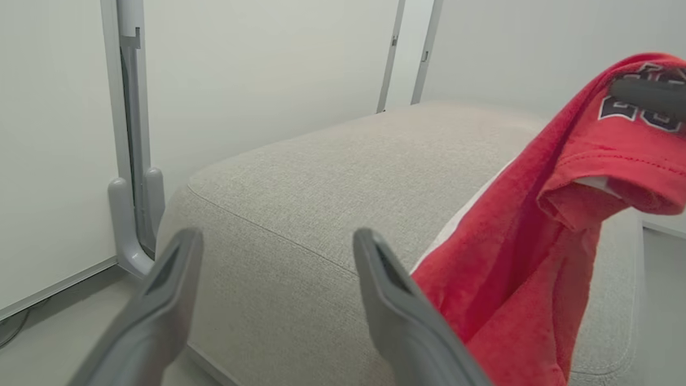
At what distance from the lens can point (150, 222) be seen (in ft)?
2.553

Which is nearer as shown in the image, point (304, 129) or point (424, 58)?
point (304, 129)

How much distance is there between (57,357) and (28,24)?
20.70 inches

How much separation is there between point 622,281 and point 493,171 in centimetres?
22.1

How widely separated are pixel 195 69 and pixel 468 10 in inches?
39.42

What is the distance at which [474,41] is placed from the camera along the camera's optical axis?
1418mm

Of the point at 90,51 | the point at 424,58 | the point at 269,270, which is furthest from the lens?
the point at 424,58

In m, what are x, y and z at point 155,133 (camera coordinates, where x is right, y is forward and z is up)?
(-0.366, 0.743, 0.118)

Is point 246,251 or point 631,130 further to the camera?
point 246,251

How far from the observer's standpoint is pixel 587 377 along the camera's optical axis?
31.5 centimetres

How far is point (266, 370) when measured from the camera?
44.4 cm

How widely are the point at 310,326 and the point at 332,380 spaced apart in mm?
59

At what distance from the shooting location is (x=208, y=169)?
0.554 meters

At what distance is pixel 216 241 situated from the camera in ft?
1.489

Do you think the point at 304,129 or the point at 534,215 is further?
the point at 304,129

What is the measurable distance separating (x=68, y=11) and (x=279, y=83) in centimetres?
54.6

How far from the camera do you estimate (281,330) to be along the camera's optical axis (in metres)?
0.412

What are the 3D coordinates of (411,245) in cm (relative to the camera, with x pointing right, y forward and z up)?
(6.7, 40.4, -5.2)

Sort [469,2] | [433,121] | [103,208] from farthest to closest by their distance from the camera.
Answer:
[469,2]
[433,121]
[103,208]

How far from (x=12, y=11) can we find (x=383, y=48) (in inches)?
46.96

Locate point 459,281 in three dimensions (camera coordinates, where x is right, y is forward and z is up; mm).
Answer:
(66, 237, -51)

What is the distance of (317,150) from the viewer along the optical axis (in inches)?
23.86

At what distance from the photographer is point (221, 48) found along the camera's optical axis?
0.823m
